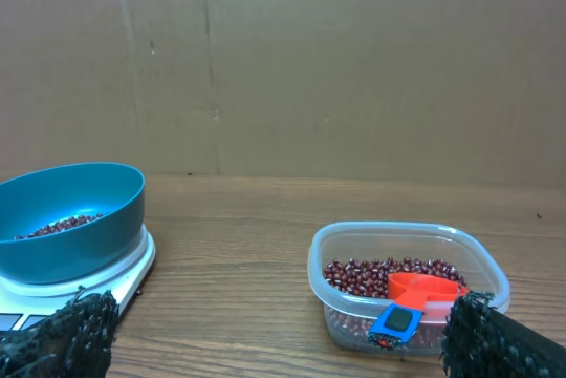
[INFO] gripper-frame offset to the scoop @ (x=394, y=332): right 64 mm, down 90 mm, forward 75 mm
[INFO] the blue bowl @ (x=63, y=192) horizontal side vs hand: left
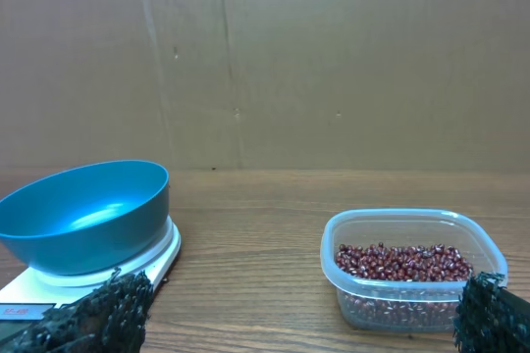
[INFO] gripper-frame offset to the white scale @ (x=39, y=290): left 274 mm, down 170 mm, forward 170 mm
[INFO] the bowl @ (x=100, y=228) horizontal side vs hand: left
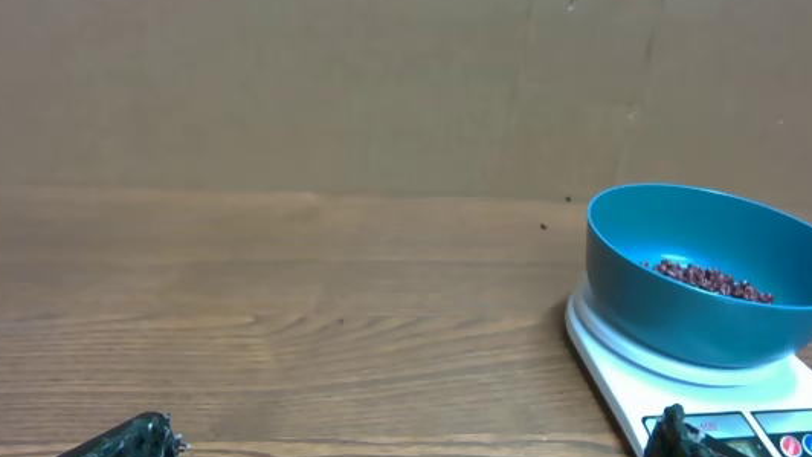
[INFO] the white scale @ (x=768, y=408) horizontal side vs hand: right
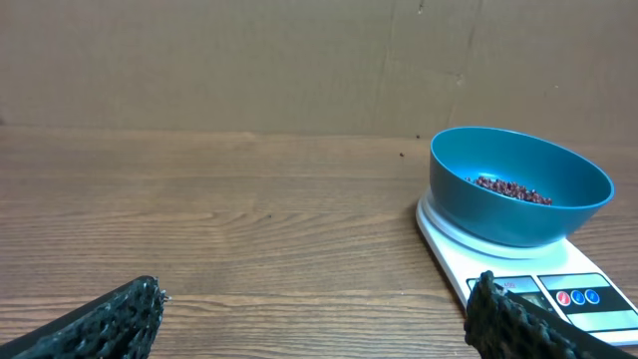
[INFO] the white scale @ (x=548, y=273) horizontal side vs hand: right
